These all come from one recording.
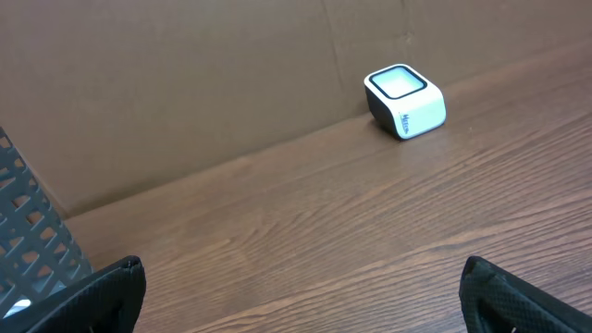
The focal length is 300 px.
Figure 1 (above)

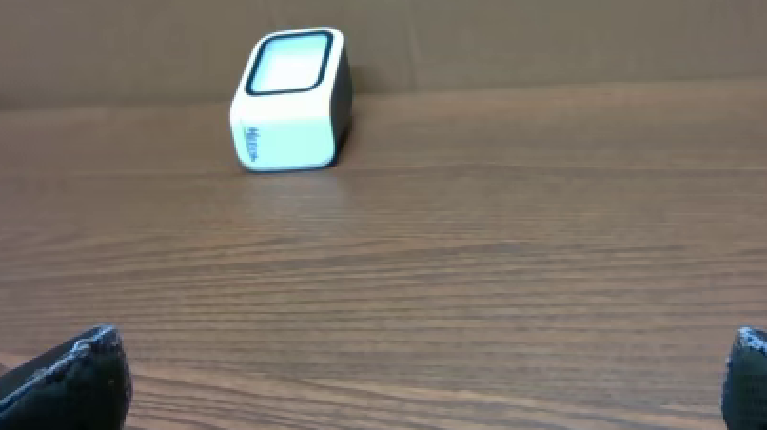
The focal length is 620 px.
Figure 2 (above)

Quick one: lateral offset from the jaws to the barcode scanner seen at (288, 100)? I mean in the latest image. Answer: Estimate: 11.7 cm left.
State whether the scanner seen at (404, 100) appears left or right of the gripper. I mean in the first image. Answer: Right.
